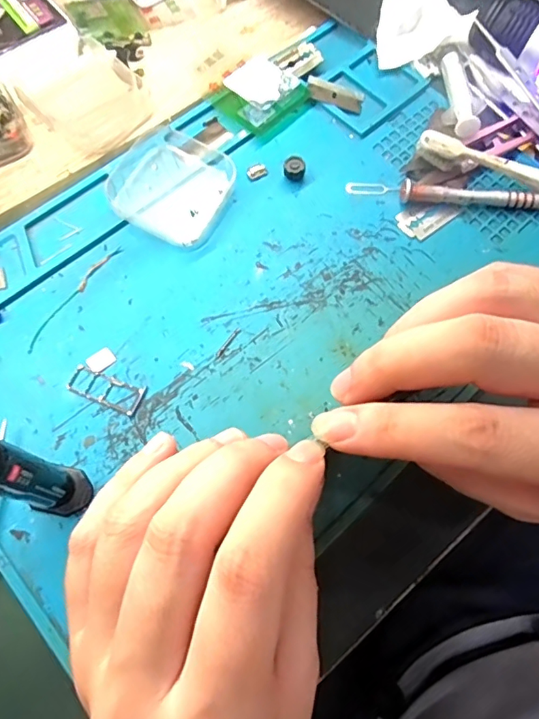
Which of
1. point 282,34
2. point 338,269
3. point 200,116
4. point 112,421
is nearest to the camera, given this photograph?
point 112,421

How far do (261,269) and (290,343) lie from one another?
0.049 metres

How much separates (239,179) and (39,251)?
12.6 cm

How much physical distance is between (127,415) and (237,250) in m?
0.114

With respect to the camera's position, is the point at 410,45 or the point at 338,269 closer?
the point at 338,269

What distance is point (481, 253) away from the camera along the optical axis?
0.295m

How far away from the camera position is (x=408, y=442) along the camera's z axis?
14.9cm

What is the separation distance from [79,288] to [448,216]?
221mm

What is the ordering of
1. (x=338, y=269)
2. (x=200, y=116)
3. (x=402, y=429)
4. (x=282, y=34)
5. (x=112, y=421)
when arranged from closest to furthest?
(x=402, y=429)
(x=112, y=421)
(x=338, y=269)
(x=200, y=116)
(x=282, y=34)

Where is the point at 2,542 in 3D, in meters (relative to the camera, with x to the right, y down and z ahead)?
(-0.122, 0.084, 0.230)

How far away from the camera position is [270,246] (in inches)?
11.60

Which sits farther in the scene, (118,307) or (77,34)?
(77,34)

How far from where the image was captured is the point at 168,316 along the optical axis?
0.275 metres

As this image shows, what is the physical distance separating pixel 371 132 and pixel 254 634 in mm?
307

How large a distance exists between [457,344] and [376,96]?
259mm

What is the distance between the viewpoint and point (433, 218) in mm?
303

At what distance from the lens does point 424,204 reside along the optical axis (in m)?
0.305

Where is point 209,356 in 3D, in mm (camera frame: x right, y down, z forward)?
(-32, -2, 268)

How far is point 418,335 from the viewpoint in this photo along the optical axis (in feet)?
0.505

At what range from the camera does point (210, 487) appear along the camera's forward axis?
145 mm

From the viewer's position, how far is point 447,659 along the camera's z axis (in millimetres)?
369

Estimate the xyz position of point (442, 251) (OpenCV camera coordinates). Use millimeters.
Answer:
(102, -64, 295)
